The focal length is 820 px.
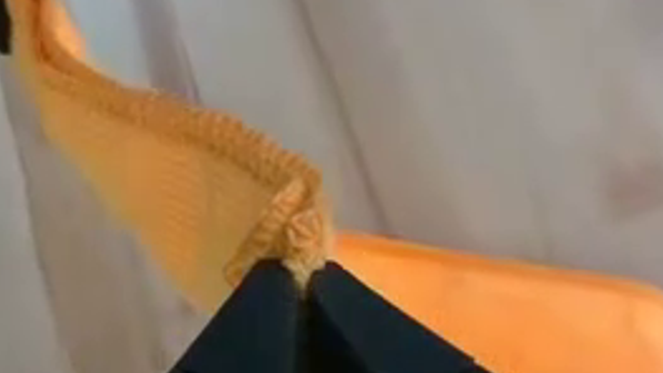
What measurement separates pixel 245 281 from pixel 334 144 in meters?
0.251

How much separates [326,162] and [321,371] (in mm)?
253

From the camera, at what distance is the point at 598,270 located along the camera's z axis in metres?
0.327

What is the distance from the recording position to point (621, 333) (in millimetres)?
290

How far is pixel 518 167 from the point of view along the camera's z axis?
1.110ft

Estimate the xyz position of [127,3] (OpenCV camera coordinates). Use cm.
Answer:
(-9.4, -8.4, 36.7)

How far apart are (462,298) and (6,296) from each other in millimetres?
188

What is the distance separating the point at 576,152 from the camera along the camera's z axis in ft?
1.110

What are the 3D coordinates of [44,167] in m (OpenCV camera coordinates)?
(-0.127, -0.008, 0.351)

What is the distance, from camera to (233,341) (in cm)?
7.9

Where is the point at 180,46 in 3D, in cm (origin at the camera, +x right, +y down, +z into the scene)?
(-6.8, -6.2, 36.0)

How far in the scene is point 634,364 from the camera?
288 mm

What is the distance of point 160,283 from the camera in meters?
0.336

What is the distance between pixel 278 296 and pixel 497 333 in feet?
0.702

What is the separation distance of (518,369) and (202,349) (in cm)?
22.9

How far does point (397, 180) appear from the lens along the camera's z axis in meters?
0.340

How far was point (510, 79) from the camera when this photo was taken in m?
0.347
